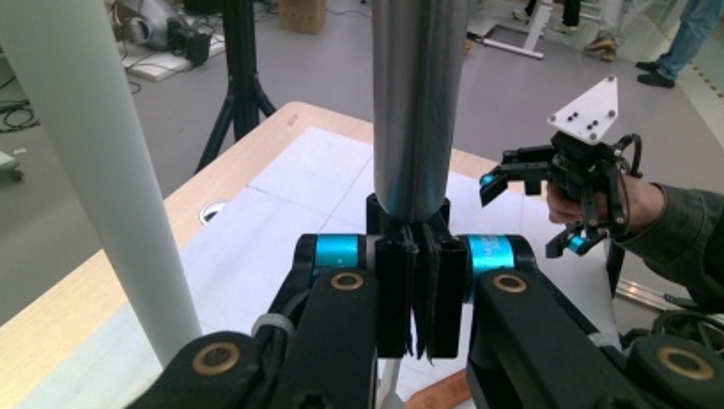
depth order the spot at pixel (560, 250) vs the spot at pixel (232, 255) - farther - the spot at pixel (232, 255)
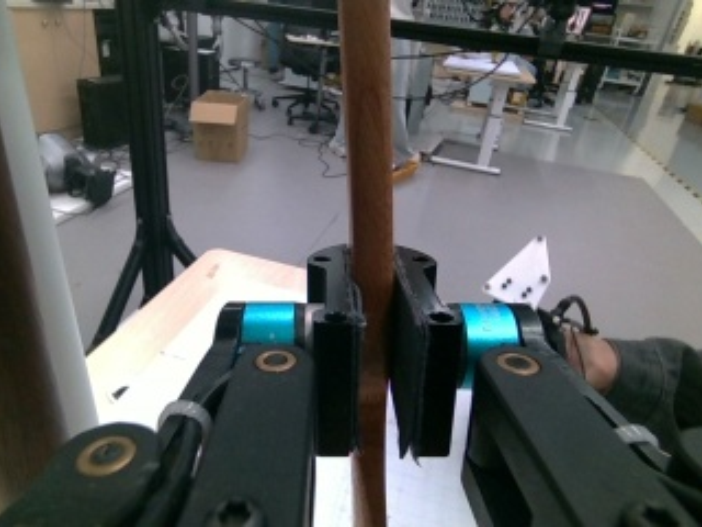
depth order the spot at pixel (490, 181) vs the brown shaft at (367, 220) - farther - the spot at pixel (490, 181)
